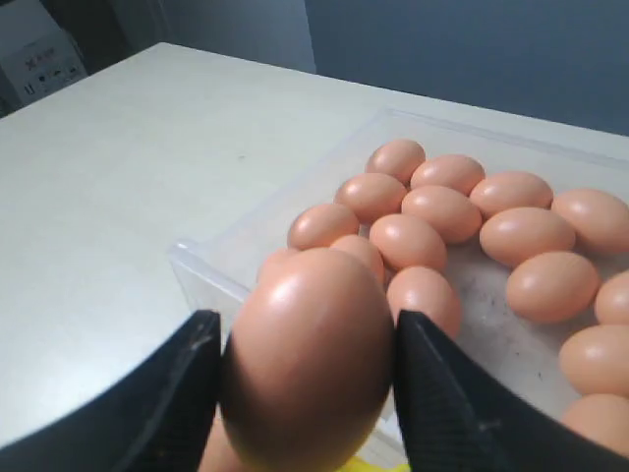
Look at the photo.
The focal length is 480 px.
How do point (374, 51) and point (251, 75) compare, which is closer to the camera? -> Point (251, 75)
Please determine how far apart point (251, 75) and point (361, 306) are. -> 63.3cm
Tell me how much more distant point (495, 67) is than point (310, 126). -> 27.7cm
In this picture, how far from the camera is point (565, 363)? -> 25.5cm
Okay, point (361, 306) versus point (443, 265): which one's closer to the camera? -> Point (361, 306)
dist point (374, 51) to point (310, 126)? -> 52.2cm
